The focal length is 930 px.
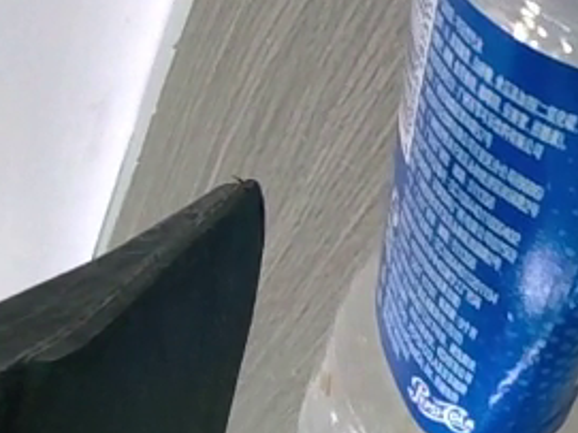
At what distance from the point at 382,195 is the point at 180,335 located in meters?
0.140

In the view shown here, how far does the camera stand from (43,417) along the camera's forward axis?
3.45 inches

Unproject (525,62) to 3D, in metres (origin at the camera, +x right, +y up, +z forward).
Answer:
(0.028, 0.018, 0.107)

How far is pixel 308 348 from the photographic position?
33.1 centimetres

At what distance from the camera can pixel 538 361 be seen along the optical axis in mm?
136

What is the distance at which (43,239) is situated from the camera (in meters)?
0.503

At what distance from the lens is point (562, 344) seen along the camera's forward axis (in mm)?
133

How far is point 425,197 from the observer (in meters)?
0.136

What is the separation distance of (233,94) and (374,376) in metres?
0.156

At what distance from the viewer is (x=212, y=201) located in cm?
14.1

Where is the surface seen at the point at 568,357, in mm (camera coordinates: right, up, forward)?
(42, -22, 137)

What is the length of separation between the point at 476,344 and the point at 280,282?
19.2 centimetres

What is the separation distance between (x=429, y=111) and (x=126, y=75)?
26.1cm

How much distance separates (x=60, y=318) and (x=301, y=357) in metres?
0.244

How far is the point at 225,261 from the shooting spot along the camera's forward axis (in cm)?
13.9

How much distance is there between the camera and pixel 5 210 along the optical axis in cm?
44.7

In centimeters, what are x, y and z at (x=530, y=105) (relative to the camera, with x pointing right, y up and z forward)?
(3.0, 1.3, 11.0)
